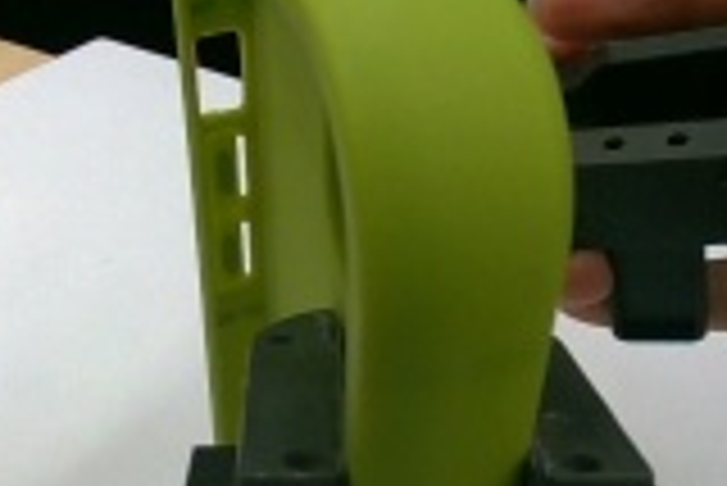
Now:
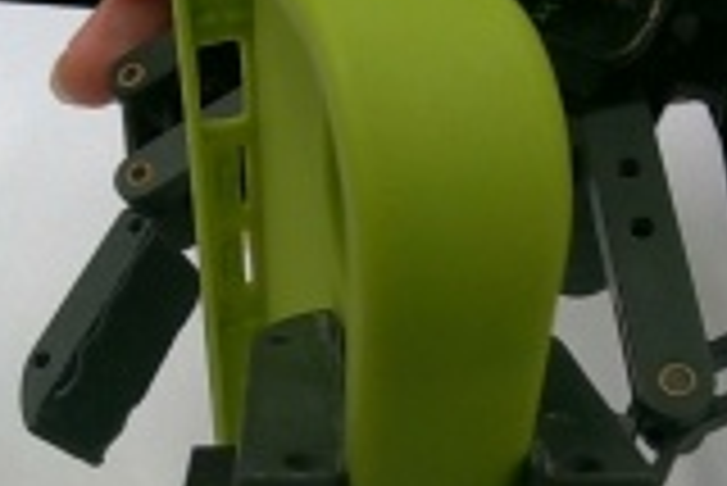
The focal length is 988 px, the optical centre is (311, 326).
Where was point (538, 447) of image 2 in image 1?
on the gripper
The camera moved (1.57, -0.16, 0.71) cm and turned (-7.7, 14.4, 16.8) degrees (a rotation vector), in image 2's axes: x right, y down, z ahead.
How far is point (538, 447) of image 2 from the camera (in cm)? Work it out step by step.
In image 1: it moves with the camera, so can't triangulate
Depth by eye ≈ 7.8 cm
